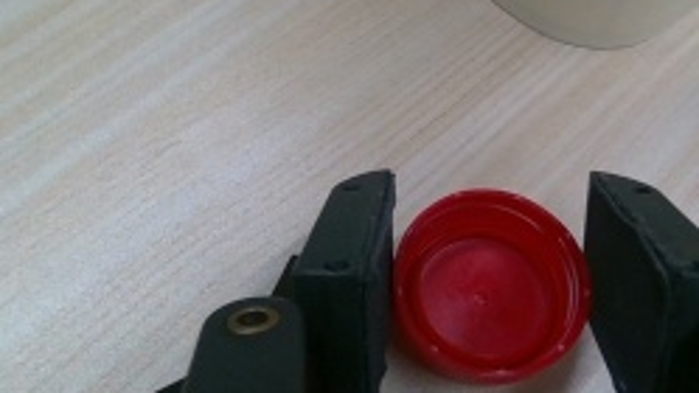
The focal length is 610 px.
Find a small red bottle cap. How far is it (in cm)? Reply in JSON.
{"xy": [492, 273], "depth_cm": 9.1}
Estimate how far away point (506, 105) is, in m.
0.134
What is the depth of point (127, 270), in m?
0.107
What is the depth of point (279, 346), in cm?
6.5
